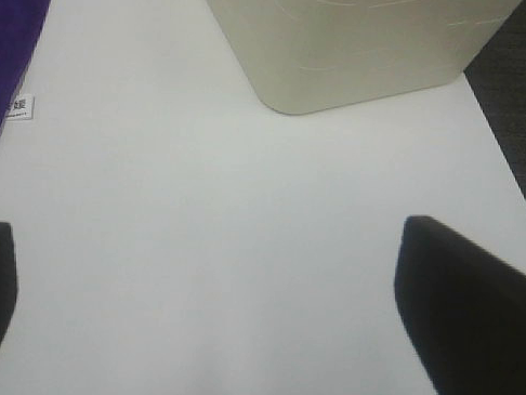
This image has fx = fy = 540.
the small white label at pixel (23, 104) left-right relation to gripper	left
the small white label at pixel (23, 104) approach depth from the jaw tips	321 mm
